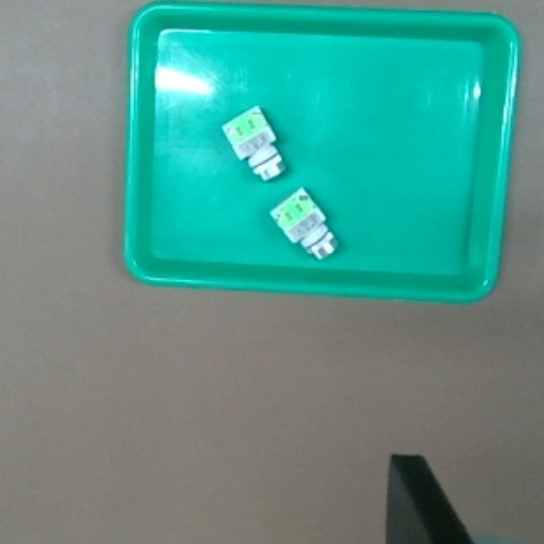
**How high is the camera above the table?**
0.634 meters

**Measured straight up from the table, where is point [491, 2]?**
0.000 meters

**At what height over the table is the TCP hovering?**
0.482 meters

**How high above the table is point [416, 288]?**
0.017 meters

